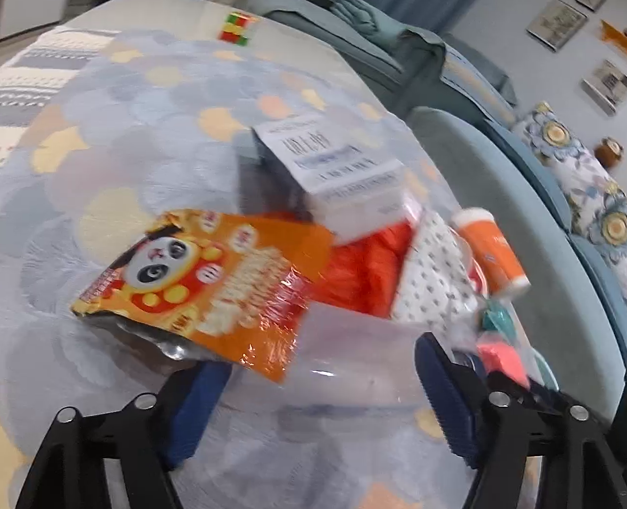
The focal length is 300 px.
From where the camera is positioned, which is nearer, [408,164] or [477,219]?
[477,219]

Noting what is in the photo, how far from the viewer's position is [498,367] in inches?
7.85

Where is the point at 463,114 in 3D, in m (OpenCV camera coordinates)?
(0.668, -0.642, 1.140)

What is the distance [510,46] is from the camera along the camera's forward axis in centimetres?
142.2

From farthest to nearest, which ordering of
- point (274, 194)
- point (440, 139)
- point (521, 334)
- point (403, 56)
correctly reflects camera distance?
point (403, 56)
point (440, 139)
point (521, 334)
point (274, 194)

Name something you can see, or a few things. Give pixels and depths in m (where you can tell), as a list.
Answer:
- white box (340, 179): 0.139 m
- orange panda snack packet (218, 291): 0.106 m
- clear plastic bottle (355, 365)

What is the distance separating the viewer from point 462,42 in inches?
65.32

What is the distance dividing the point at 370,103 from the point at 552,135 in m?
1.245

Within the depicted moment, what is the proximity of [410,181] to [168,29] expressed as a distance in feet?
1.566

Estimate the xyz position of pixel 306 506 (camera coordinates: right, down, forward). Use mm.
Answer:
(-5, 121, 108)

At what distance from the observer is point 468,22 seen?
167.7 cm

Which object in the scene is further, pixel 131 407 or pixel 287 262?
pixel 287 262

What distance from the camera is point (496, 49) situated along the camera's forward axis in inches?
59.96

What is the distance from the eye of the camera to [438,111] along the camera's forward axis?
3.417 feet

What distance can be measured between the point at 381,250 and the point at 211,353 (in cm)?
11.7

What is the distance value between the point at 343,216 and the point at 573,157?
1.554m

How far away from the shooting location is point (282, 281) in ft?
0.357

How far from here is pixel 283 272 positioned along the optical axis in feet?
0.366
